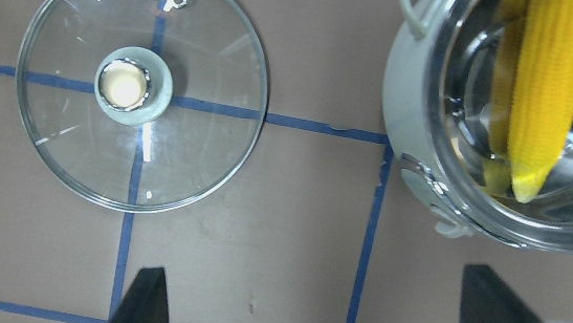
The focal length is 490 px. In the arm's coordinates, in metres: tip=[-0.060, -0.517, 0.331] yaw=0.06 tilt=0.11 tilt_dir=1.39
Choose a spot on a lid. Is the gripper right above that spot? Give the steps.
Lid: pixel (141, 70)
Going straight down, the gripper lands at: (288, 169)
Error right in the image ≈ -0.122 m
Error up in the image ≈ 0.090 m
Image right, in the arm's axes = (cos(yaw), sin(yaw)) = (cos(0.06), sin(0.06)) = (0.998, 0.060)
Image up, in the arm's axes = (-sin(yaw), cos(yaw)) = (-0.060, 0.998)
Move = error right × image right + error up × image up = -0.122 × (0.998, 0.060) + 0.090 × (-0.060, 0.998) = (-0.127, 0.083) m
Target = tip + move = (-0.060, -0.517) + (-0.127, 0.083) = (-0.187, -0.434) m
Distance to move = √((-0.127)² + 0.083²) = 0.152 m
Lined up (within 0.02 m)? 0.152 ≥ 0.02, so no
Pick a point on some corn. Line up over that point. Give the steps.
Corn: pixel (564, 9)
Going straight down, the gripper lands at: (288, 169)
Error right in the image ≈ 0.207 m
Error up in the image ≈ 0.127 m
Image right, in the arm's axes = (cos(yaw), sin(yaw)) = (cos(0.06), sin(0.06)) = (0.998, 0.060)
Image up, in the arm's axes = (-sin(yaw), cos(yaw)) = (-0.060, 0.998)
Move = error right × image right + error up × image up = 0.207 × (0.998, 0.060) + 0.127 × (-0.060, 0.998) = (0.199, 0.139) m
Target = tip + move = (-0.060, -0.517) + (0.199, 0.139) = (0.139, -0.378) m
Distance to move = √(0.199² + 0.139²) = 0.243 m
Lined up before the move (within 0.02 m)? 0.243 ≥ 0.02, so no
